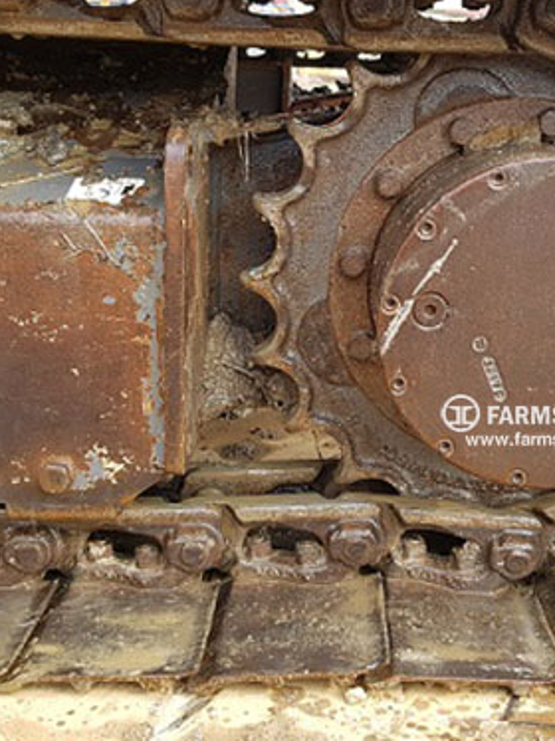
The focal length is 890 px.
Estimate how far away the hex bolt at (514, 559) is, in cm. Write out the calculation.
Opposite edges: (489, 555), (546, 555)
Actual size ≈ 6.7 cm
Size in pixels = 546 - 489 = 57 px
Depth = focal length · actual size / size in pixels = 890 · 6.7 / 57 = 104.6 cm
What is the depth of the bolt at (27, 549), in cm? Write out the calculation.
Opposite edges: (2, 552), (53, 552)
Actual size ≈ 6.0 cm
Size in pixels = 53 - 2 = 51 px
Depth = focal length · actual size / size in pixels = 890 · 6.0 / 51 = 104.7 cm
